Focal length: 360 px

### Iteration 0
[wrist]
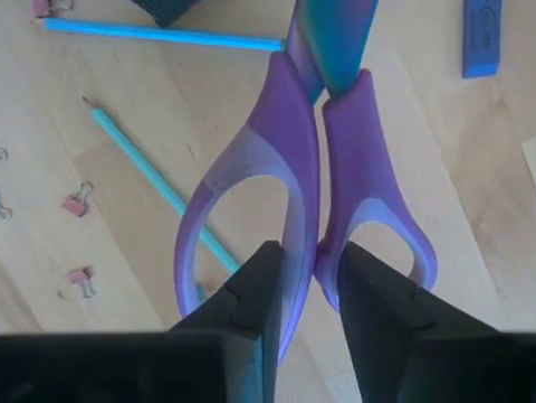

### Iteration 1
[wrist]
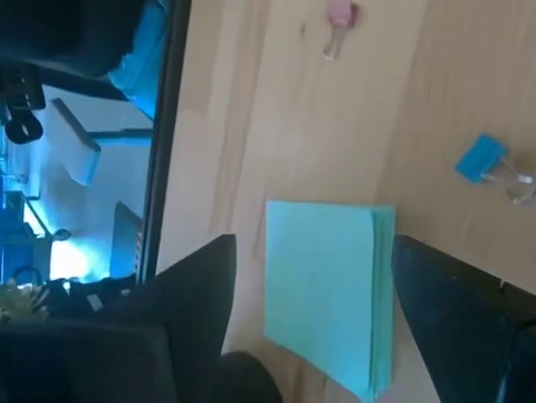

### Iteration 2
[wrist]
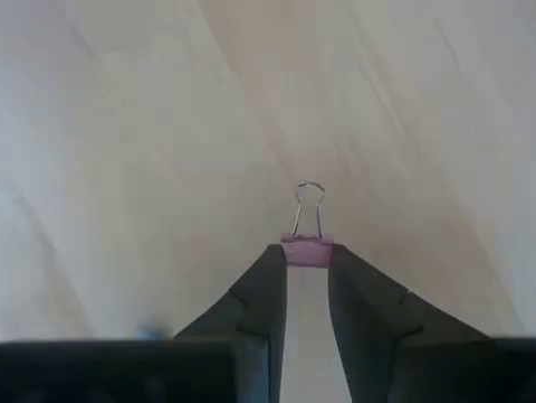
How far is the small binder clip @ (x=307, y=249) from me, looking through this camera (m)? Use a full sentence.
The camera sees the small binder clip @ (x=307, y=249) at a depth of 0.095 meters.
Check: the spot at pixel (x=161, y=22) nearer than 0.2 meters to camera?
Yep
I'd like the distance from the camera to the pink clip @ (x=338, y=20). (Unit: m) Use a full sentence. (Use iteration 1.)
The range from the camera to the pink clip @ (x=338, y=20) is 0.170 meters.
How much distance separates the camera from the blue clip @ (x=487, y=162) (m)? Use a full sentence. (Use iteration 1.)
The blue clip @ (x=487, y=162) is at a depth of 0.121 meters.
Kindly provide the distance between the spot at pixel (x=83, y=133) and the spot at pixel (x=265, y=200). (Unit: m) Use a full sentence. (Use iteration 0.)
As the crow flies, the spot at pixel (x=83, y=133) to the spot at pixel (x=265, y=200) is 0.137 meters.
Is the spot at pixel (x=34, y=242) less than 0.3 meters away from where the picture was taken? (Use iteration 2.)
Yep
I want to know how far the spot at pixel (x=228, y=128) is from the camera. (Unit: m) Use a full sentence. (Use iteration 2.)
The distance between the camera and the spot at pixel (x=228, y=128) comes out to 0.122 meters.
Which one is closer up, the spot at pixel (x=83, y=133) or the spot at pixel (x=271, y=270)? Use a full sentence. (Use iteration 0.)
Checking the spot at pixel (x=83, y=133) against the spot at pixel (x=271, y=270), the one with less depth is the spot at pixel (x=271, y=270).
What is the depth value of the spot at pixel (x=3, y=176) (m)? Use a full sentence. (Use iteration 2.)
The spot at pixel (x=3, y=176) sits 0.136 meters from the camera.
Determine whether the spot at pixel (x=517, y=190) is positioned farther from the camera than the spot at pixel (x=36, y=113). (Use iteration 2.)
Nope
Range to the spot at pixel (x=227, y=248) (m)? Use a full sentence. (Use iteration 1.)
In camera coordinates, the spot at pixel (x=227, y=248) has a depth of 0.094 meters.
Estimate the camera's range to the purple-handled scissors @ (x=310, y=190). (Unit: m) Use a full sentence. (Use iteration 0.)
Seen from the camera, the purple-handled scissors @ (x=310, y=190) lie at a depth of 0.083 meters.
